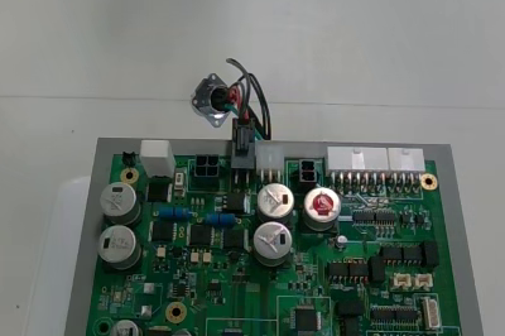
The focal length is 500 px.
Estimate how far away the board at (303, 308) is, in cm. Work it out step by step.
Real size ≈ 17.3 cm
Edges: (91, 303), (457, 313)
Size in the image = √((457 - 91)² + (313 - 303)²) = 366 px
Distance = focal length × real size / size in the image = 500 × 17.3 / 366 = 23.6 cm
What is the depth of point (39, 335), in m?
0.359
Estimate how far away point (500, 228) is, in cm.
39.6
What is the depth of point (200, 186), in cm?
26.0
